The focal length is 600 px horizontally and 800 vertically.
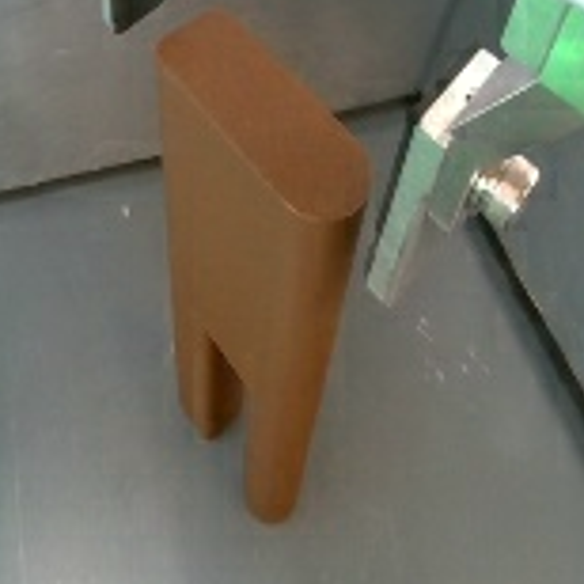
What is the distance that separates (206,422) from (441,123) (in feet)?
0.559

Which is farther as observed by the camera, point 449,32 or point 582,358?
point 449,32

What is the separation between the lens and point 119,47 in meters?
0.308

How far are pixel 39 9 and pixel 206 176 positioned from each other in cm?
19.6

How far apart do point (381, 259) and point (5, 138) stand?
0.797 ft

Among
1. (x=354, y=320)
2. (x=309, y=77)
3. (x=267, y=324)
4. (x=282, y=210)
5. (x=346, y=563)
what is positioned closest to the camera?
(x=282, y=210)

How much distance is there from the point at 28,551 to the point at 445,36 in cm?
30.9

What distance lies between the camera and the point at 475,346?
0.303 m

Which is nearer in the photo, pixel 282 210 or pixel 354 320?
pixel 282 210

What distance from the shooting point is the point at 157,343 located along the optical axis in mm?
283

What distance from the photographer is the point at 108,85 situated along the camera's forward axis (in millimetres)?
309

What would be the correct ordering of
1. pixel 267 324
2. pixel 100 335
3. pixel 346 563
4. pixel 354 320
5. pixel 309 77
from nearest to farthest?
pixel 267 324, pixel 346 563, pixel 100 335, pixel 354 320, pixel 309 77

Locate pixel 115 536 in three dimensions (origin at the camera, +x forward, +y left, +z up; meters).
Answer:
(0.243, 0.073, -0.076)

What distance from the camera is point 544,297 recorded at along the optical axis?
11.92 inches

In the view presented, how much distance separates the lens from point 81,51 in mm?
302

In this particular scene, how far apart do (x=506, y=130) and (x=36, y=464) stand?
0.221 meters

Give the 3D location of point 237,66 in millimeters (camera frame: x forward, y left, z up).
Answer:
(148, 14, 43)

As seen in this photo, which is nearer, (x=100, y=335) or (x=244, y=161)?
(x=244, y=161)

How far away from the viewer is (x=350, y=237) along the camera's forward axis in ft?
0.452

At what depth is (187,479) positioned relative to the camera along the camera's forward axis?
0.257 metres

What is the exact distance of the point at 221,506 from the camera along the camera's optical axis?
254 millimetres

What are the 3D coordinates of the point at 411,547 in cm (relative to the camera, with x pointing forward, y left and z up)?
(25.7, -4.8, -7.8)

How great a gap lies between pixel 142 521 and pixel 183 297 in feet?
0.277
